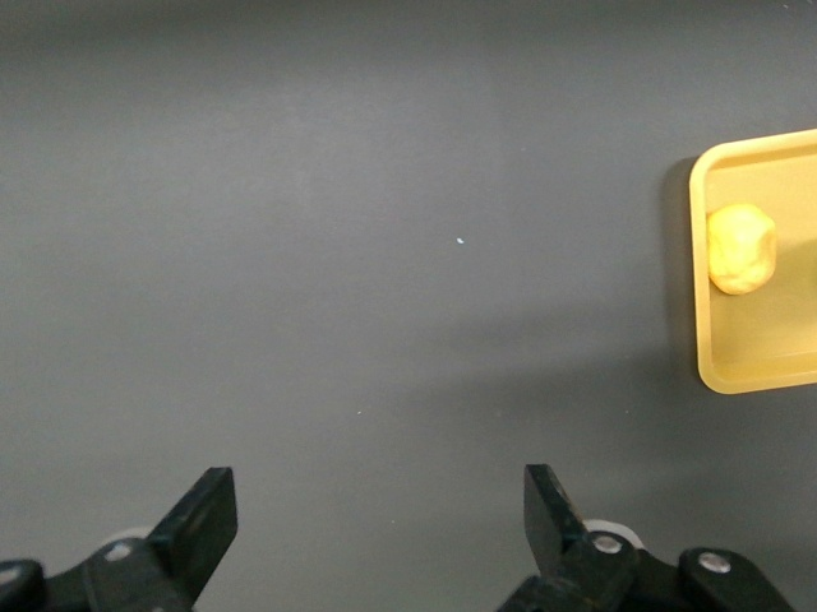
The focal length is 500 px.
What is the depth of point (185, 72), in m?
0.51
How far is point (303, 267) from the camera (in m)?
0.54
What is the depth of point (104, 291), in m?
0.55
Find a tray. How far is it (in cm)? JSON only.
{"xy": [758, 334], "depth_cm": 54.7}
